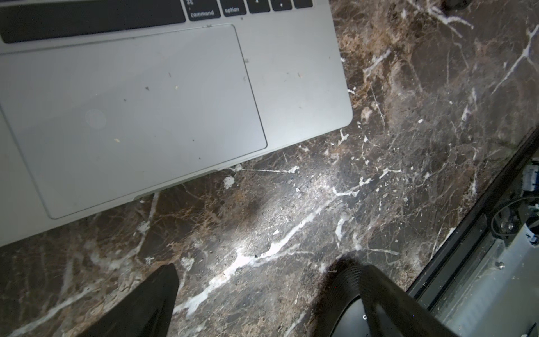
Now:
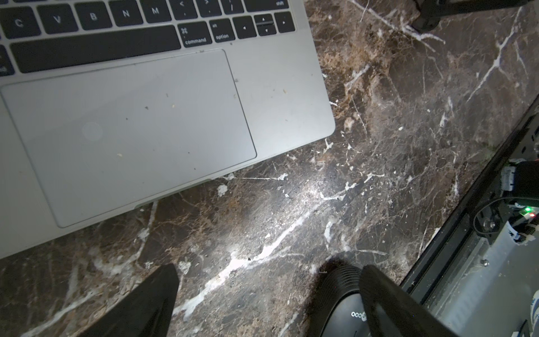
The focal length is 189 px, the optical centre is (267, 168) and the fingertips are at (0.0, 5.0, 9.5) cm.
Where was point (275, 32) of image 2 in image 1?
[291, 8]
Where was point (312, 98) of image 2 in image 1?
[329, 84]
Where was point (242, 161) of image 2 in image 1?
[251, 151]
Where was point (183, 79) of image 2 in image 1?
[188, 57]
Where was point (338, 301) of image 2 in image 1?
[350, 302]
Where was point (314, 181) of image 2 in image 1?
[327, 175]
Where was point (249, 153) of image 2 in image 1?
[259, 143]
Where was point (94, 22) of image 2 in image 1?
out of view
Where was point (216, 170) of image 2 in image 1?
[223, 160]
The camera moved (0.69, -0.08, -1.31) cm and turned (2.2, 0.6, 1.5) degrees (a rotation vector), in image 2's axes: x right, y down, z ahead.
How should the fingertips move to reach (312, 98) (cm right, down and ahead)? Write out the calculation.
Same point in image 1: (329, 84)
Lens distortion: small
With the camera's turn undone = (329, 84) rotated by (-2.2, -0.6, -1.5) degrees = (324, 91)
Parallax in x = 324 - 312 = 12 px
Pixels from centre = 324 - 267 = 57 px
Depth = (focal length × move right - pixels from centre × move ahead) / parallax = (189 × 0.69 - 57 × (-1.31)) / 12 = (130.41 - (-74.67)) / 12 = 205.08 / 12 = 17.1 cm
Right of the camera ≈ 4.1 cm
Down from the camera ≈ -5.9 cm
Offset = (right, down, depth) - fingertips = (4.1, -5.9, 17.1) - (0.0, 5.0, 9.5) = (4.1, -10.9, 7.6) cm
If I closed now, would that point be between the fingertips? no
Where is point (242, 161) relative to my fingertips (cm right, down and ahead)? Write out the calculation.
Same point in image 1: (251, 151)
Lens distortion: small
With the camera's turn undone = (251, 151) rotated by (-2.2, -0.6, -1.5) degrees = (249, 159)
Parallax in x = 249 - 242 = 7 px, too small to triangulate
Depth by eye ≈ 15.4 cm
Right of the camera = (x - centre x) × depth / focal length = (242 - 267) × 15.4 / 189 = -2.0 cm
Down from the camera = (y - centre y) × depth / focal length = (161 - 168) × 15.4 / 189 = -0.6 cm
Offset = (right, down, depth) - fingertips = (-2.0, -0.6, 15.4) - (0.0, 5.0, 9.5) = (-2.0, -5.6, 5.9) cm
If I closed now, would that point be between the fingertips? no
